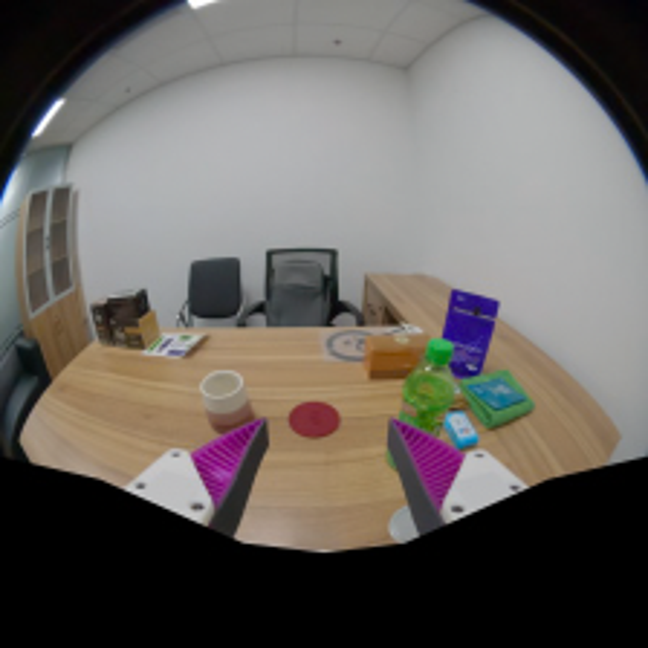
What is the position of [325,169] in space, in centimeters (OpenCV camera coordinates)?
(-0.1, -102.9, 147.4)

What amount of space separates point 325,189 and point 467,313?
139.1cm

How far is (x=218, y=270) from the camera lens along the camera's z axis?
147.7 centimetres

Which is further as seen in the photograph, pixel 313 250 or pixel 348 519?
pixel 313 250

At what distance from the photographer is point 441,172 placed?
1230 millimetres

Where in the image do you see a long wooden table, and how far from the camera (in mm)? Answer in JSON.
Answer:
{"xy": [175, 435], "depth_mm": 348}

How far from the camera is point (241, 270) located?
1668 millimetres

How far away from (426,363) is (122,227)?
2.202m

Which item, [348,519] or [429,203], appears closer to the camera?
[348,519]

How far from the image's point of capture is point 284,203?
1.537m

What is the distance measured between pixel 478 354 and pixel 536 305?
49.4 cm

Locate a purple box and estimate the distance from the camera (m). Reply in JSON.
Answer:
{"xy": [472, 331], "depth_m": 0.491}

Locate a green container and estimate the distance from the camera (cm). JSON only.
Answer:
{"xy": [432, 394], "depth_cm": 25.0}

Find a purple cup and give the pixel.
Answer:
(227, 394)

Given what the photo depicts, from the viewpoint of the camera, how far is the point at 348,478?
30.7 centimetres

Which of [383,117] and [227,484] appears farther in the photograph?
[383,117]

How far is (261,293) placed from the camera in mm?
1749

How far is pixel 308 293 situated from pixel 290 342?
2.073 ft

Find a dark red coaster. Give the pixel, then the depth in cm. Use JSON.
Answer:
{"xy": [313, 423], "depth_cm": 40.6}

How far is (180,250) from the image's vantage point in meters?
1.554

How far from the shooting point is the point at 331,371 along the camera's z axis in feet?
1.826

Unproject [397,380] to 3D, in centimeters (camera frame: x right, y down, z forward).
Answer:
(15.6, 12.5, 52.4)
